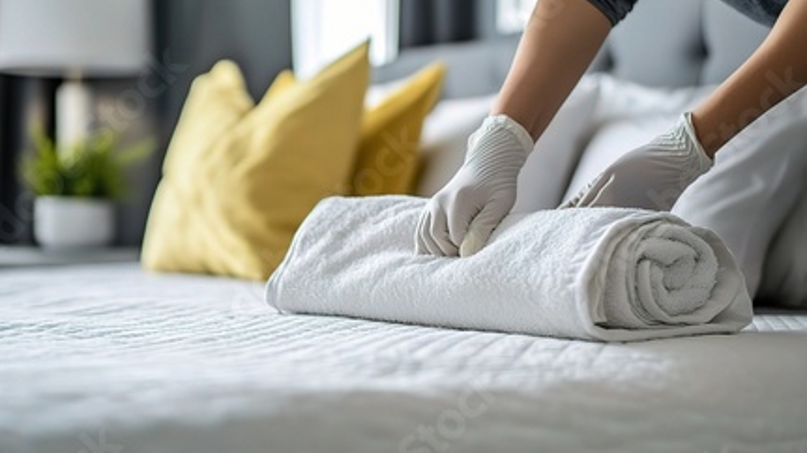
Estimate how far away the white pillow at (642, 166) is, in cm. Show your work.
Endpoints: (562, 207), (692, 117)
Physical size: about 24.6 cm
Size in pixels = sqrt((692 - 562)^2 + (207 - 117)^2) = 158 px
Focal length: about 1260 px
Distance from the camera = focal length * physical size / size in pixels = 1260 * 24.6 / 158 = 196.2 cm
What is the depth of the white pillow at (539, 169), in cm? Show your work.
Endpoints: (416, 193), (597, 78)
Physical size: about 34.1 cm
Size in pixels = sqrt((597 - 416)^2 + (193 - 78)^2) = 214 px
Distance from the camera = focal length * physical size / size in pixels = 1260 * 34.1 / 214 = 200.8 cm
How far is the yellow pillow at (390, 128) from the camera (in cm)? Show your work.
Endpoints: (431, 63), (394, 194)
Physical size: about 24.1 cm
Size in pixels = sqrt((431 - 394)^2 + (194 - 63)^2) = 136 px
Distance from the camera = focal length * physical size / size in pixels = 1260 * 24.1 / 136 = 223.3 cm
